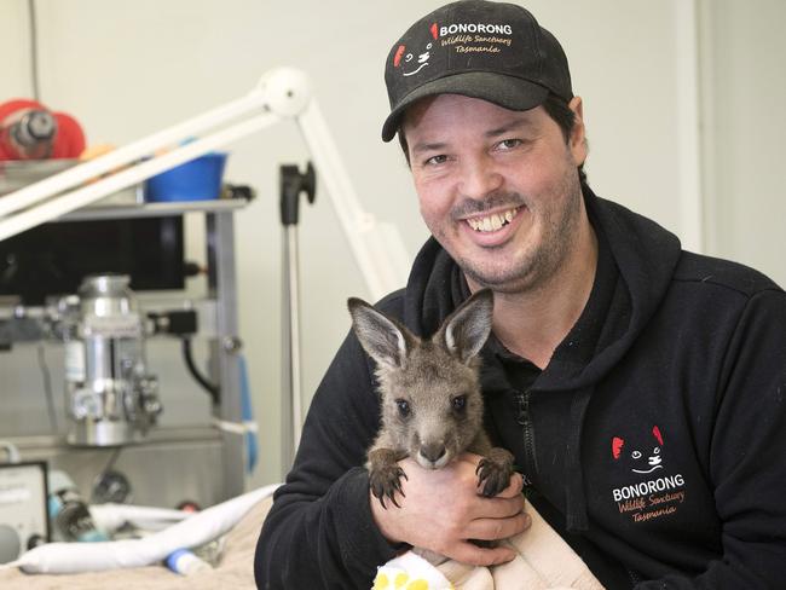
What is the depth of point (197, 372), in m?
3.479
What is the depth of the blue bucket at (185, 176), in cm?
323.6
